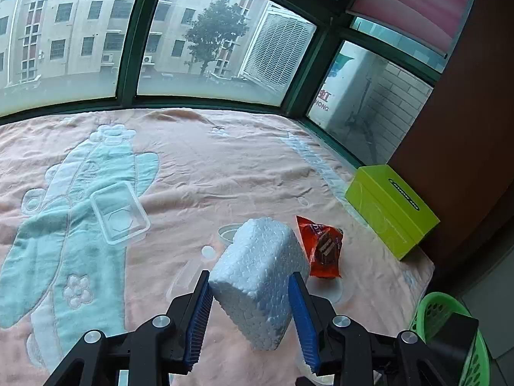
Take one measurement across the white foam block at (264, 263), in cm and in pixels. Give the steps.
Real size ≈ 6.8 cm
Edge pixels: (237, 326), (282, 222)
Size in pixels = √((282 − 237)² + (326 − 222)²) = 113 px
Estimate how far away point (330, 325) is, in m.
0.073
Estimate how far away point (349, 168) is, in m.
0.683
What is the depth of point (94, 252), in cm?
23.3
